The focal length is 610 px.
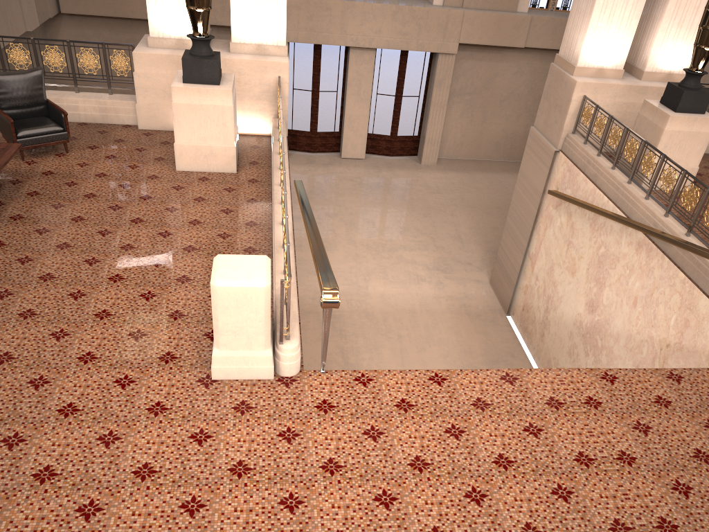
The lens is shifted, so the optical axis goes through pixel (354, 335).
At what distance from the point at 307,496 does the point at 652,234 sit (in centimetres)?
487

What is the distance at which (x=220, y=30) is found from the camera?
14.1 meters

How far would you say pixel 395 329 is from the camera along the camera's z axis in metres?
10.1

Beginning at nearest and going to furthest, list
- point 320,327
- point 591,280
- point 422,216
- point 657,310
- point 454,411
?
1. point 454,411
2. point 657,310
3. point 591,280
4. point 320,327
5. point 422,216

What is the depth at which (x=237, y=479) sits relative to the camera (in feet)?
12.2

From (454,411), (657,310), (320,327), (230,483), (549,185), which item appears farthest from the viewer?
(320,327)

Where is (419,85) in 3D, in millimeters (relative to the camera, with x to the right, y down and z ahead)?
(1635, -6258, 15247)

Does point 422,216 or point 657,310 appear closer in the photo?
point 657,310

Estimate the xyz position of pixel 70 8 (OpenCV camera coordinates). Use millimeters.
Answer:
(-6059, -6976, 13004)

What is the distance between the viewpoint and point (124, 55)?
14.2 metres

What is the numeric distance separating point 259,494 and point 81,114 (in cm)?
665

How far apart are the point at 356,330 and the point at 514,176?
8.33 metres

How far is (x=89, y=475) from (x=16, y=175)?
457 centimetres

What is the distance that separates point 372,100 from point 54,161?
997cm

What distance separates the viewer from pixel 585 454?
13.5 feet

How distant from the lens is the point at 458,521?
3.61 metres

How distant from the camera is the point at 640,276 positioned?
7.02 meters

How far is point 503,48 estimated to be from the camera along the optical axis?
15021 mm

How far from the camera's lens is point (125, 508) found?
347cm

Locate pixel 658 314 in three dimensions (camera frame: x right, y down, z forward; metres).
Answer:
(3.33, -0.24, 6.68)

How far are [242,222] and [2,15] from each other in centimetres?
793

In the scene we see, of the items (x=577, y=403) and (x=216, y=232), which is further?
(x=216, y=232)

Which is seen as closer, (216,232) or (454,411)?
(454,411)
